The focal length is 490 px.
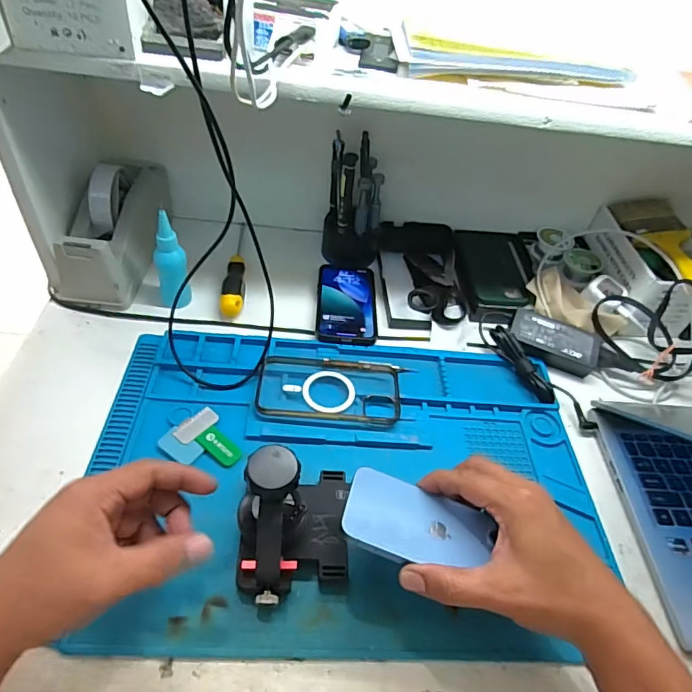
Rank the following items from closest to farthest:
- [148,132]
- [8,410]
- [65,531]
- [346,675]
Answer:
[65,531] < [346,675] < [8,410] < [148,132]

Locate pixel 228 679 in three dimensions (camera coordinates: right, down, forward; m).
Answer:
(-0.085, 0.243, 0.357)

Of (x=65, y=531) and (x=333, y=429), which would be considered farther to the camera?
(x=333, y=429)

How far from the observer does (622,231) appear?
0.681 meters

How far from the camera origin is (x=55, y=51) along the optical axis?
409mm

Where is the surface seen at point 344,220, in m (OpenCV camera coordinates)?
(-0.002, -0.167, 0.651)

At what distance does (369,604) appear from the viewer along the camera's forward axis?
399 mm

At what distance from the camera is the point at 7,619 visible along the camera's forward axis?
274 mm

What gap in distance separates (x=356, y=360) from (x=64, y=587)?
0.359m

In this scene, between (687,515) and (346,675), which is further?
(687,515)

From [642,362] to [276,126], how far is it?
1.909 ft

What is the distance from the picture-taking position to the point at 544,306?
2.108 feet

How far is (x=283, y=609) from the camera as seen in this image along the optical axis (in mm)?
391

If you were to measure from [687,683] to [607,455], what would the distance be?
0.818 ft

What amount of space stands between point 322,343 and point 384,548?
279mm

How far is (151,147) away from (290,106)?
198 millimetres

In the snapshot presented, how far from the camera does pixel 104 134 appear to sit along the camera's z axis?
61.0cm

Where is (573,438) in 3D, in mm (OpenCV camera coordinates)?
(254, 103, 547)

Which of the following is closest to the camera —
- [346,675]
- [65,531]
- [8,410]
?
[65,531]

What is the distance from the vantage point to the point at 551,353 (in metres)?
0.598

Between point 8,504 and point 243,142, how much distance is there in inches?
20.26

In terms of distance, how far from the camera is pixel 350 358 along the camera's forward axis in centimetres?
57.4

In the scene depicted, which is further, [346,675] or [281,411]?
[281,411]
